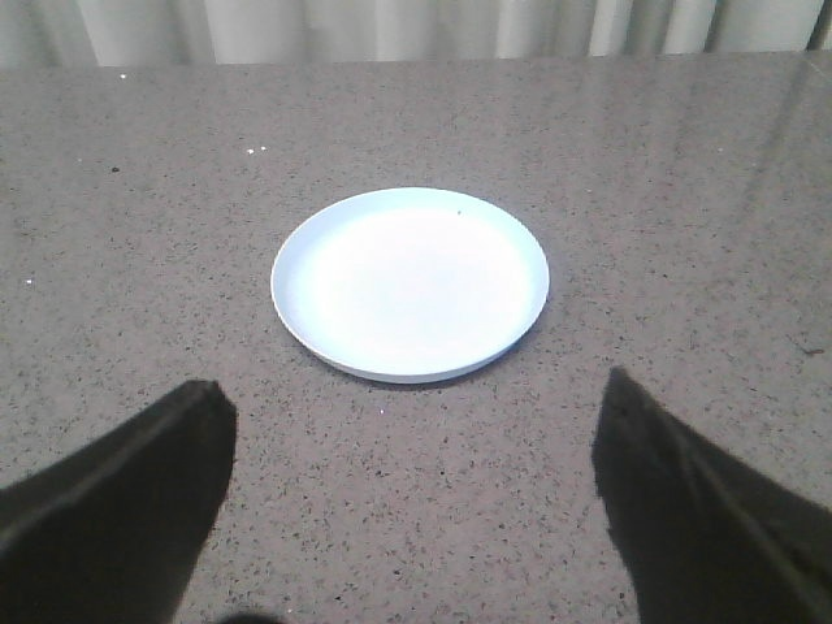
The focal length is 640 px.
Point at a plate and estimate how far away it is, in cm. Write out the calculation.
Pixel: (403, 285)
Endpoints: (272, 285), (547, 285)
Apparent span = 547 - 272 = 275 px
True span ≈ 17.9 cm
Distance = focal length * true span / apparent span = 640 * 17.9 / 275 = 41.7 cm
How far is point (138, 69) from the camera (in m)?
0.699
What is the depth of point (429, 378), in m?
0.369
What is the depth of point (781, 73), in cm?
66.7
